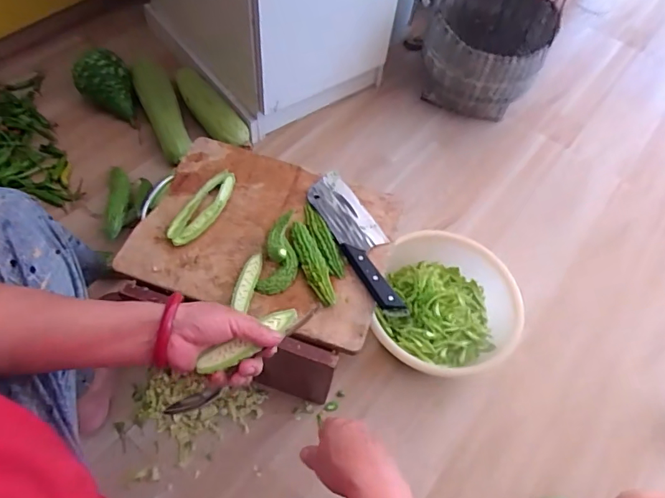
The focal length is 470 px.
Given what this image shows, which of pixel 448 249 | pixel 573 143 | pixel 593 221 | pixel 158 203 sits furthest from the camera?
pixel 573 143

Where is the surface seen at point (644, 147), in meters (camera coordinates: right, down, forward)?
(0.830, -0.271, 1.254)

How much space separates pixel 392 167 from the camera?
116.0cm

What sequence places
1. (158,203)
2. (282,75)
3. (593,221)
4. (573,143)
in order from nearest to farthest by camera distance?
1. (158,203)
2. (593,221)
3. (573,143)
4. (282,75)

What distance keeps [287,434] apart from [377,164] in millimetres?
660

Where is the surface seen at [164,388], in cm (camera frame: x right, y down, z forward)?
(-29.6, 24.5, 82.6)

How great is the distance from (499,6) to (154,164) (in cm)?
99.2

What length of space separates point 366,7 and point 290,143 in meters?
0.394

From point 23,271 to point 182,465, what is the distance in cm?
44.5

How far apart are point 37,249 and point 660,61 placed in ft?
5.709

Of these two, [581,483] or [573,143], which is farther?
[573,143]

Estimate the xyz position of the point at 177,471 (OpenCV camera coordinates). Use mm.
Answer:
(-254, 364, 770)

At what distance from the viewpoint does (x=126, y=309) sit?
0.450 m

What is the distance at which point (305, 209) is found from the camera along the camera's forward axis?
2.546 ft

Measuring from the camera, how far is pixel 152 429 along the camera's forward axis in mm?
798

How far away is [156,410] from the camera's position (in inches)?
31.94

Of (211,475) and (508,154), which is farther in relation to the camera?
(508,154)

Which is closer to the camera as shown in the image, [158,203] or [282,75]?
[158,203]

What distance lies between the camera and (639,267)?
105.6 centimetres

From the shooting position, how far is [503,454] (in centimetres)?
80.6

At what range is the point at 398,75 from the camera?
1362 millimetres

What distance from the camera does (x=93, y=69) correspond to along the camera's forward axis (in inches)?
41.60

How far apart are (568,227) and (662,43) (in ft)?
2.915
